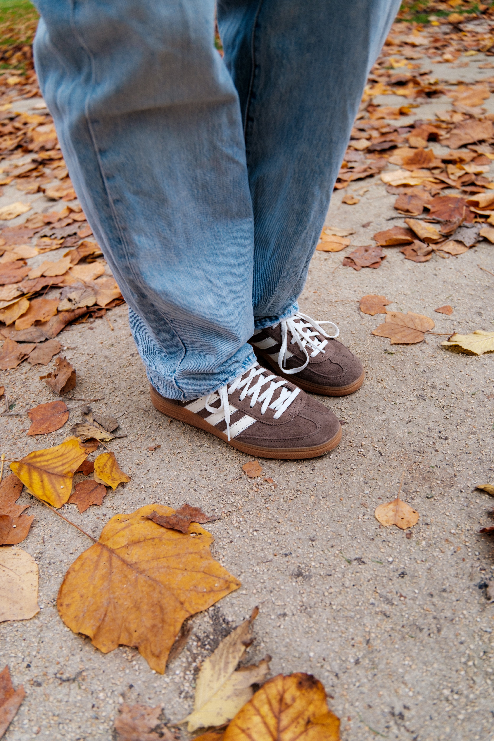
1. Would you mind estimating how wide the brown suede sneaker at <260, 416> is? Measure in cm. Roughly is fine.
approx. 11 centimeters
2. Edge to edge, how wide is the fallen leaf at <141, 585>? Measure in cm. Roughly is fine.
approx. 17 centimeters
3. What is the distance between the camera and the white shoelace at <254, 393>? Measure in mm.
approx. 806 millimeters
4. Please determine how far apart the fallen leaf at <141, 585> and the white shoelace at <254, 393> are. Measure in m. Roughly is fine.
approx. 0.27 meters
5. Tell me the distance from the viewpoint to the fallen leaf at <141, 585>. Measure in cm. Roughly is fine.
approx. 65 centimeters
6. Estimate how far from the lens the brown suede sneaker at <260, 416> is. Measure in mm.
approx. 797 millimeters
